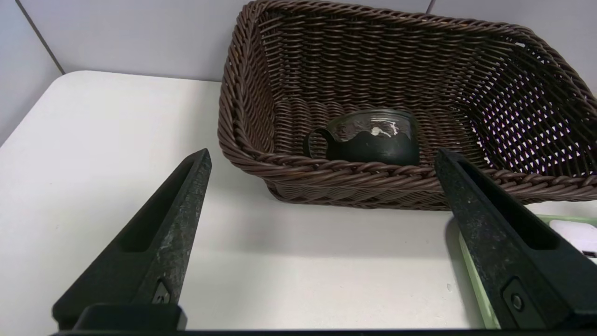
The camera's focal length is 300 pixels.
Question: Am I right that the point at x=445, y=259 is closer to the camera than the point at x=340, y=101, or not? Answer yes or no.
Answer: Yes

Question: the point at x=271, y=95 further than 190 millimetres from cam
Answer yes or no.
Answer: Yes

Question: Is the point at x=95, y=182 or is the point at x=112, y=296 the farther one from the camera?
Answer: The point at x=95, y=182

Question: Work out how far the point at x=540, y=301 is from the camera's viewpoint.
Answer: 65 millimetres

